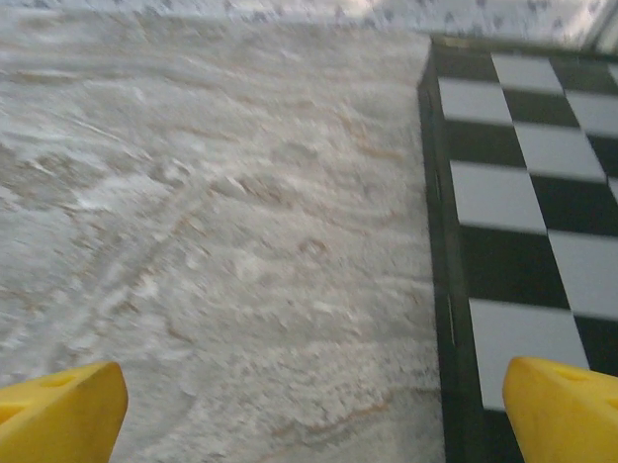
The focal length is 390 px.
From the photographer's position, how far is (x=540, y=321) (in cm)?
14.5

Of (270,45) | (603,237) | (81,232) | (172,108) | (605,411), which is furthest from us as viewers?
(270,45)

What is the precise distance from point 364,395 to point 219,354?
67 mm

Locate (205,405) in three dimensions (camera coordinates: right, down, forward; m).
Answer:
(-0.044, 0.073, 0.161)

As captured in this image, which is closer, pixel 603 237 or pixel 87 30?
pixel 603 237

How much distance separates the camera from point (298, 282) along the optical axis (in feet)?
0.652

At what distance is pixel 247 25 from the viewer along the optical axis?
367 millimetres

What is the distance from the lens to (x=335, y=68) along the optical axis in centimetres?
32.5

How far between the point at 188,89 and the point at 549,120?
0.823 ft

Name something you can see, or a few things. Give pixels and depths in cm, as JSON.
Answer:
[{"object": "black-and-white checkerboard", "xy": [528, 193], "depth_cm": 18.6}]

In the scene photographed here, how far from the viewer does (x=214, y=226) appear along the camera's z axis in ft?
0.721

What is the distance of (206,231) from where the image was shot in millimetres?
217

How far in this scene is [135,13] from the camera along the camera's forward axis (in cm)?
37.5

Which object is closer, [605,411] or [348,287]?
[605,411]

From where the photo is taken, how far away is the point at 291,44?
13.71 inches

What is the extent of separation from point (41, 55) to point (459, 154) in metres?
0.344

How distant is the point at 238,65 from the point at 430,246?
22.3 centimetres

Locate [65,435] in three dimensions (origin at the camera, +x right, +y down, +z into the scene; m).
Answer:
(-0.047, 0.039, 0.073)
